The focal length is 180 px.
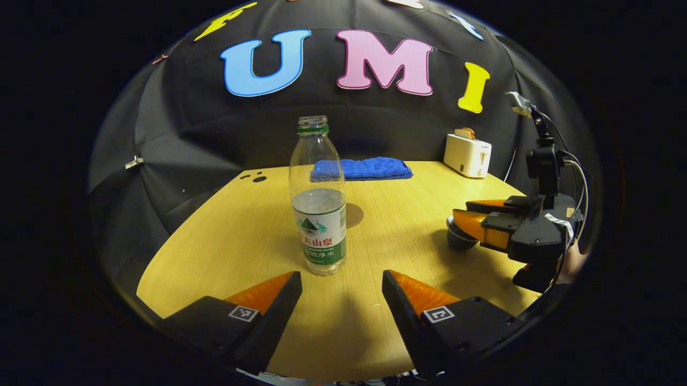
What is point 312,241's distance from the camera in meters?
0.19

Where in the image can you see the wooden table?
(225, 241)

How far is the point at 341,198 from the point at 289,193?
1.049ft

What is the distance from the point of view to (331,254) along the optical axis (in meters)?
0.21

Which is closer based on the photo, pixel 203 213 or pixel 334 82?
pixel 203 213

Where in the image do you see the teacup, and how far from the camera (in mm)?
[459,239], 224 mm

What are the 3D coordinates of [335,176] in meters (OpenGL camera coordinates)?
(-0.008, 0.021, -0.166)

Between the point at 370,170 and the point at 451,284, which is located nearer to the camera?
the point at 451,284

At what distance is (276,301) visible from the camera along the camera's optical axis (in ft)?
0.30

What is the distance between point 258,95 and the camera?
432 mm

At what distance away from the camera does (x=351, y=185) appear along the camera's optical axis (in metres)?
0.49

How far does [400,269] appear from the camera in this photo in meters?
0.23

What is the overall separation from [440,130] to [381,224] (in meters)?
0.58

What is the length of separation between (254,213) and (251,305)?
0.34 metres

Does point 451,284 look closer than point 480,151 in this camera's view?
Yes

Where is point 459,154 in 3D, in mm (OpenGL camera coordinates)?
(471, 191, -562)

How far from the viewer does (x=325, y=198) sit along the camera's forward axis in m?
0.17

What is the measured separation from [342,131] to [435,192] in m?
0.39

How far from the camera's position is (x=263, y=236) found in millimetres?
304
